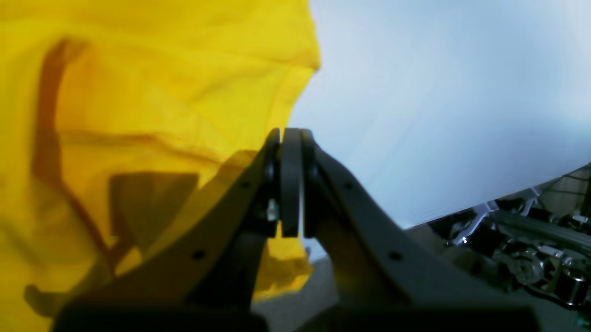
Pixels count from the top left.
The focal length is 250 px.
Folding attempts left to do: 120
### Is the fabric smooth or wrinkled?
It is wrinkled, with several creases and folds.

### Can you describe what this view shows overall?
A piece of bright yellow fabric lies creased on a pale, smooth surface, filling much of the left side. The dark gripper reaches in from the bottom, over the edge of the fabric. Some black and metallic machinery is visible at the lower right, beyond the edge of the surface.

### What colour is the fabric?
The fabric is bright yellow.

### In terms of distance from the camera, does the surface at <531, 146> exceed the surface at <213, 85>? Return a boolean.
True

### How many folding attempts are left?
120 attempts

